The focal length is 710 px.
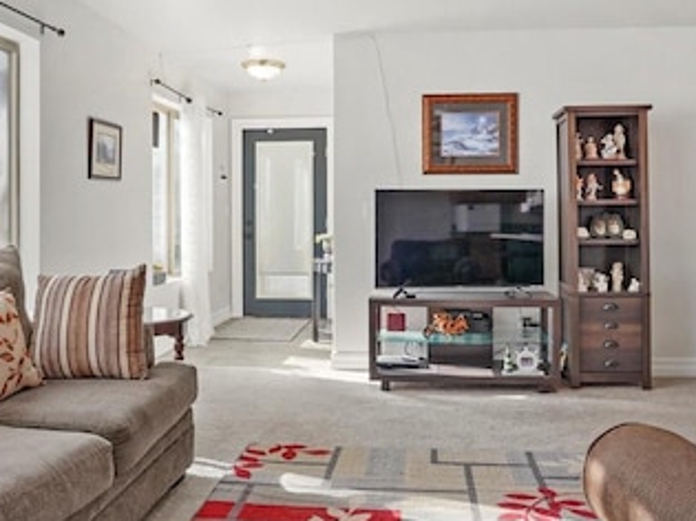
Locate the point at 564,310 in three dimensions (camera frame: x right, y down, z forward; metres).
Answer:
(1.46, 0.33, 4.80)

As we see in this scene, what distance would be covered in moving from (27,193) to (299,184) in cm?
385

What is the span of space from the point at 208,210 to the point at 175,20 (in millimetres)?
2178

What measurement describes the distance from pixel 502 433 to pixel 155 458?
72.4 inches

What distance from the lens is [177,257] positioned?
6.54 m

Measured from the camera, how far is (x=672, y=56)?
493 centimetres

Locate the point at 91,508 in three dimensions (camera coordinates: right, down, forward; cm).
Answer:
(-76, 73, 214)

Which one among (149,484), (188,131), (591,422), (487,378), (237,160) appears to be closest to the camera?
(149,484)

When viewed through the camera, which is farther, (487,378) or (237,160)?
(237,160)

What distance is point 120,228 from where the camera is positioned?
4.94 meters

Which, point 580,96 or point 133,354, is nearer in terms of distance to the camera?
point 133,354

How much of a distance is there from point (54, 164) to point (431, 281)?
2479 millimetres

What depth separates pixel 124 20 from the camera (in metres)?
4.81

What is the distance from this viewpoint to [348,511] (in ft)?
8.85

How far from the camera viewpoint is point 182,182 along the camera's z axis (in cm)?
634

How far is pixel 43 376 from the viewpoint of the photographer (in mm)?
2764

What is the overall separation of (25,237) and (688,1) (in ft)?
13.6

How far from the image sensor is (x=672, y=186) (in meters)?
4.96

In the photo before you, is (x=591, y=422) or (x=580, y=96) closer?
(x=591, y=422)

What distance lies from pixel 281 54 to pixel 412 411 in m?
3.15

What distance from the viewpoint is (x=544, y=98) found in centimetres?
502

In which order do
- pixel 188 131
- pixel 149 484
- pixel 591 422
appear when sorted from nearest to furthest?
pixel 149 484 → pixel 591 422 → pixel 188 131

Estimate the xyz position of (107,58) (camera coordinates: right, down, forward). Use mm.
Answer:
(-1608, -1355, 4749)
